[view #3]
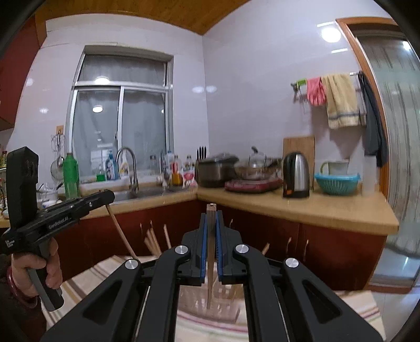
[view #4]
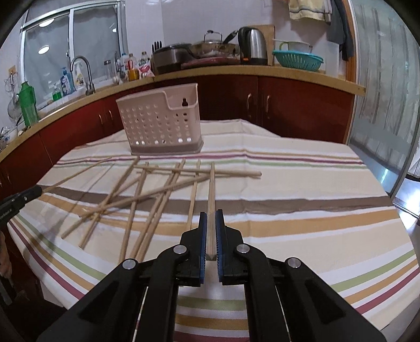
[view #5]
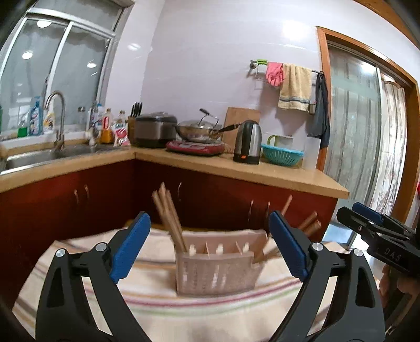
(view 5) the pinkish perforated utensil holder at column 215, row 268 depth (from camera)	24.5 centimetres
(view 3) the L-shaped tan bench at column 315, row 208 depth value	55.4 centimetres
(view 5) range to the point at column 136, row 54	121.9 centimetres
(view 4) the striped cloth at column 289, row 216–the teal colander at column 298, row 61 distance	82.3 centimetres
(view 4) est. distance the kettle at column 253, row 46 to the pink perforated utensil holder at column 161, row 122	65.9 centimetres
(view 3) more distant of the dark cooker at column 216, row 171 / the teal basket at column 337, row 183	the dark cooker
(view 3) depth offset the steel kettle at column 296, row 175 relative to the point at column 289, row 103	-34.2 centimetres
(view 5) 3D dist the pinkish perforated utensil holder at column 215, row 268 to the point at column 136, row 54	182.2 centimetres
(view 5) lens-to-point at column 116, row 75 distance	109.7 centimetres
